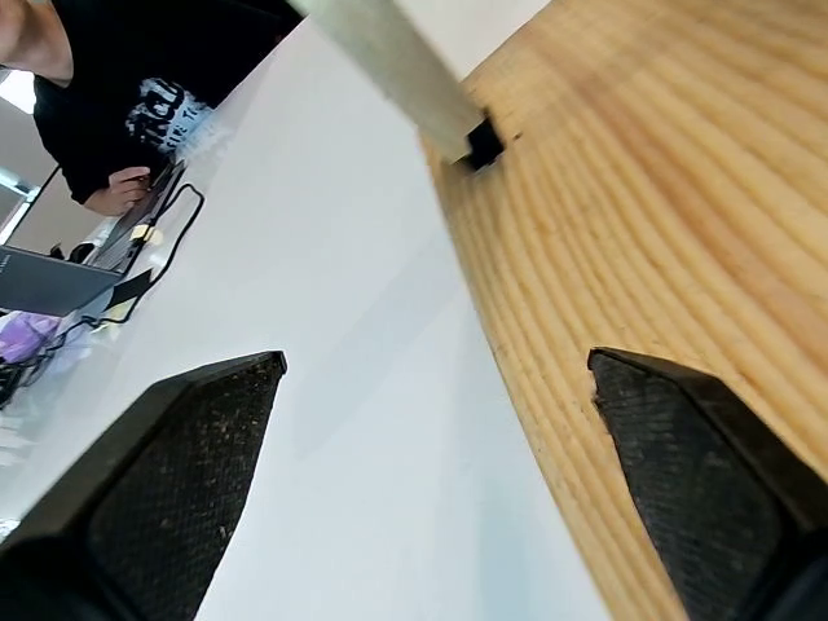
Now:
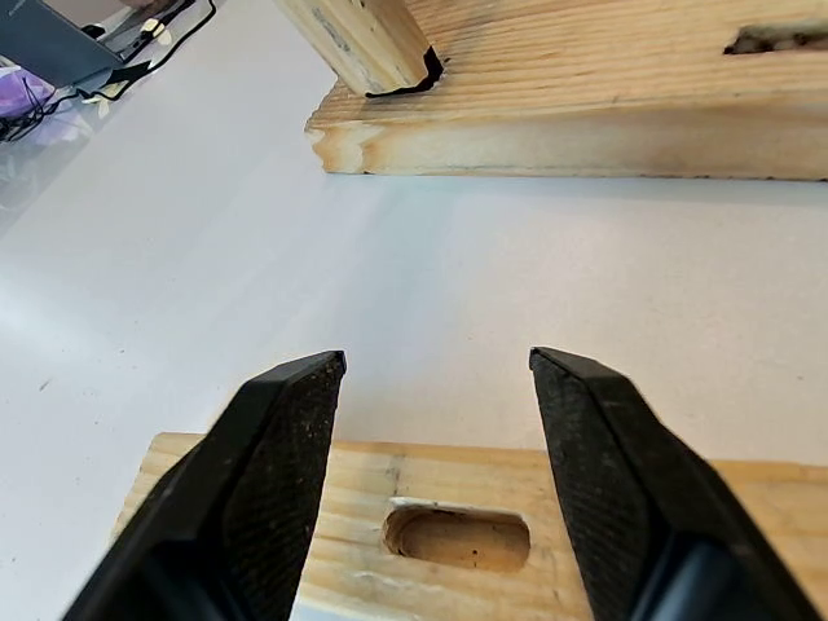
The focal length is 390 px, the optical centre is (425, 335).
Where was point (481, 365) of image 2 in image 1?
out of view
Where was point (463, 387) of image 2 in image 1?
out of view
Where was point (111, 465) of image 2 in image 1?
out of view
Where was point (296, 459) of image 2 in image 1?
on the gripper
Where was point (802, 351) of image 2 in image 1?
out of view
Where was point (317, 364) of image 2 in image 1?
on the gripper
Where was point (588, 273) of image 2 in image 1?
out of view
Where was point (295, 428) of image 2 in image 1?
on the gripper
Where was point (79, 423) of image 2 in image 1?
out of view
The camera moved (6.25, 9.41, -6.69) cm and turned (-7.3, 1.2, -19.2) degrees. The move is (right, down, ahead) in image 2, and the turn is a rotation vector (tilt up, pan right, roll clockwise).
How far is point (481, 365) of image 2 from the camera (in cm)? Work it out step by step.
Match in image 1: out of view, so can't triangulate
Estimated depth ~ 12.8 cm
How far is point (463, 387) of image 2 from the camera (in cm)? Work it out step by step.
Match in image 1: out of view, so can't triangulate
Estimated depth ~ 12.5 cm
